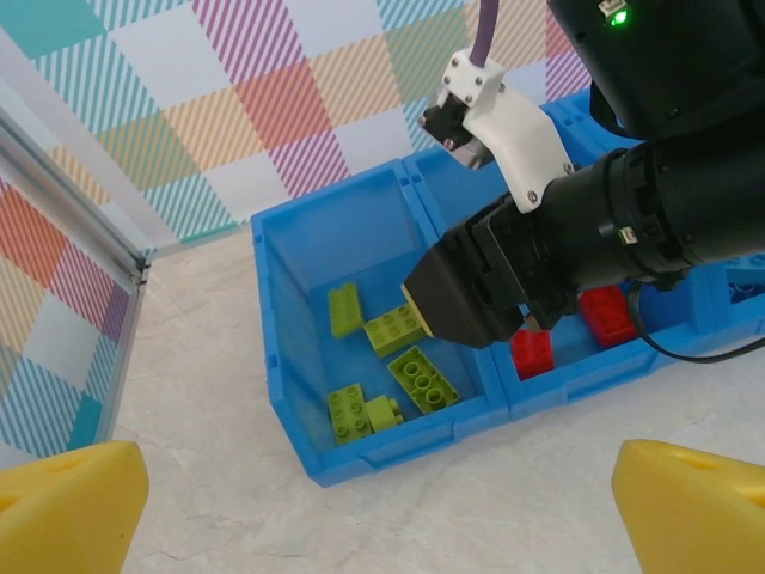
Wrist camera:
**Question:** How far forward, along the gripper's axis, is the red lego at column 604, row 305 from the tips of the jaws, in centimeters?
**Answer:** 27.4

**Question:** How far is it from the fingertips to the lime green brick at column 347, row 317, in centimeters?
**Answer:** 37.0

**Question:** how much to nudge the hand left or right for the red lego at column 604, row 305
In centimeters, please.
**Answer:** 19.0 to the right

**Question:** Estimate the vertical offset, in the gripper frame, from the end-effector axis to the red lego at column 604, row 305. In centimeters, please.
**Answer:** 11.0 down

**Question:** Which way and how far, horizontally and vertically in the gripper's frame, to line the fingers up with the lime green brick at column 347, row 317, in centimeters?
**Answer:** 2.8 to the left / 15.6 down

